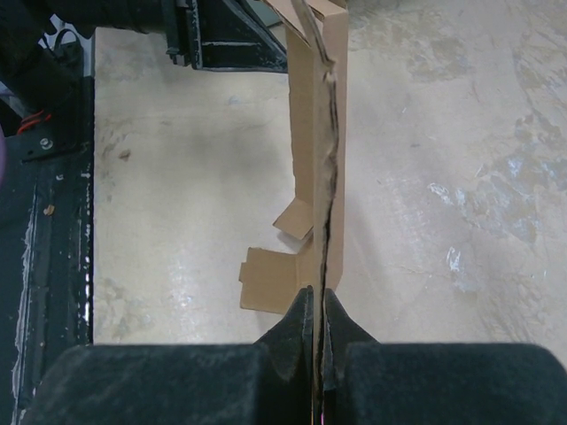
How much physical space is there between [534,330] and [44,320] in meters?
0.463

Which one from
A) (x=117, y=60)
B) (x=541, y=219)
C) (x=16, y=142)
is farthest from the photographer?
(x=117, y=60)

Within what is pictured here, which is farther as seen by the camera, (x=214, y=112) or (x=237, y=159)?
(x=214, y=112)

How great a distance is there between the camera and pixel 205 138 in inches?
18.83

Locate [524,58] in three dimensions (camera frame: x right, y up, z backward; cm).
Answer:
(30.3, 19.5, -45.7)

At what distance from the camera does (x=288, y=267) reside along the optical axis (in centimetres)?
37.8

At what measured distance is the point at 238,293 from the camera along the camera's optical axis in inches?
15.00

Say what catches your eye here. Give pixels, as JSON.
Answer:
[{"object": "sheet", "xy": [330, 133]}]

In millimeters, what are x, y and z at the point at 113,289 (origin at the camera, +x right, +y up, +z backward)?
(-171, -78, -406)

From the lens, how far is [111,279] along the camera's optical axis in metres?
0.412

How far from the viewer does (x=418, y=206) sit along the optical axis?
0.390 meters

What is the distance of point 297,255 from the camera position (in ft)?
1.262

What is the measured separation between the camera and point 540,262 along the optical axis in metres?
0.342

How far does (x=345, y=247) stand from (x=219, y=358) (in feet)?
1.167

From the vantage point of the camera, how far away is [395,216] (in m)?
0.389

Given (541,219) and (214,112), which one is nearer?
(541,219)

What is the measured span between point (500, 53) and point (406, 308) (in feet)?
1.172

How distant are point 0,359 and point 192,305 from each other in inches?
7.19
